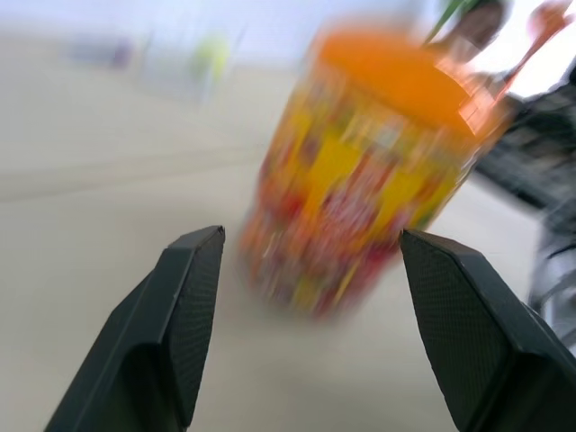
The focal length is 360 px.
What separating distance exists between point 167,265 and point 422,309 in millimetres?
63

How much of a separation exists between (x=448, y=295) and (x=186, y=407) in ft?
0.190

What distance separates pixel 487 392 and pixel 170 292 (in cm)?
6.0

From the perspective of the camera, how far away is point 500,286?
0.224 ft

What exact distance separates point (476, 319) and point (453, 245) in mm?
24

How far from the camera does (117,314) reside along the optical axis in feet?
0.208

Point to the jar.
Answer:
(360, 172)

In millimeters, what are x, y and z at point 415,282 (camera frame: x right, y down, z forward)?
(35, 18, 97)

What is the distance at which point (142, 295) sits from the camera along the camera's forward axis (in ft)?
0.216

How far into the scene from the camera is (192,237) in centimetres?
9.0

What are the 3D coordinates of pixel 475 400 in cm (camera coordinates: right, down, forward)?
(3.5, 3.4, 6.5)

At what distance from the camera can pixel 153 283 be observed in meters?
0.068

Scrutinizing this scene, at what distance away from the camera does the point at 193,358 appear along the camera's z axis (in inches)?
2.83

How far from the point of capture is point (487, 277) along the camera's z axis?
0.230 ft

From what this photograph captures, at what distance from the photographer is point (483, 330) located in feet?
0.208
